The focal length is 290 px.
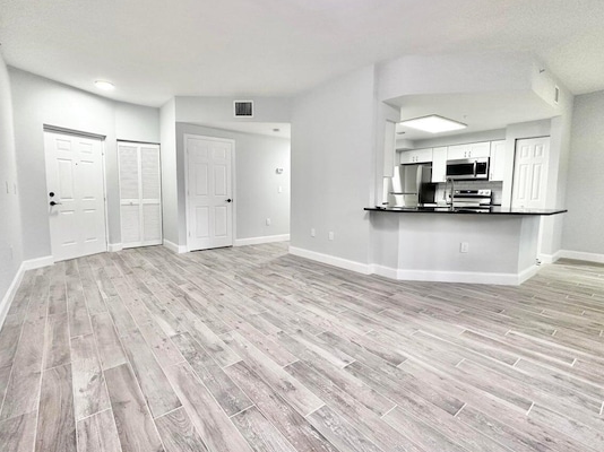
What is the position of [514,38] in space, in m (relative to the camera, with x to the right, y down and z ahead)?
(2.13, -1.91, 3.05)

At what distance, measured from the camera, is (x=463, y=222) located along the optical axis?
12.0 feet

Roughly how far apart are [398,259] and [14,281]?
4.42 metres

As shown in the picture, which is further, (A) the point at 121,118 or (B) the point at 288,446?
(A) the point at 121,118

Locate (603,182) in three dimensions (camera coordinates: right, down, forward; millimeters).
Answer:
(4643, -694, 4887)

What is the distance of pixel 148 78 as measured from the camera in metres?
3.72

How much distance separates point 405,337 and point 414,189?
15.5ft

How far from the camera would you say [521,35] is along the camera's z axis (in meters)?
2.99

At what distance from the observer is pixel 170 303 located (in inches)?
110

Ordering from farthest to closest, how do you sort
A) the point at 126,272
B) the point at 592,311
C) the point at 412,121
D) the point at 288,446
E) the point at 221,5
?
the point at 412,121 → the point at 126,272 → the point at 592,311 → the point at 221,5 → the point at 288,446

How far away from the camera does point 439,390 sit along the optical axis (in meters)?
1.75

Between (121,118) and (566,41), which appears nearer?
(566,41)

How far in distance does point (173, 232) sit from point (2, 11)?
3.48 m

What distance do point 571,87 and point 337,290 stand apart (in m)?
4.81

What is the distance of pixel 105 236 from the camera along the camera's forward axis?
188 inches

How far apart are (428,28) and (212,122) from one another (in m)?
3.37

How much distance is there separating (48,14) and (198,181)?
298cm

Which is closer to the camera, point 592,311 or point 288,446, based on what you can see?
point 288,446

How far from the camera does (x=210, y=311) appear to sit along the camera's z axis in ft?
8.69

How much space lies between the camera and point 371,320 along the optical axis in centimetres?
259

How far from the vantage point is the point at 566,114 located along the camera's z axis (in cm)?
480

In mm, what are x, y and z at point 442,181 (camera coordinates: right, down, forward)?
(3088, -1013, 6687)

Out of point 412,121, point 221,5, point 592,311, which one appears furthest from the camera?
point 412,121
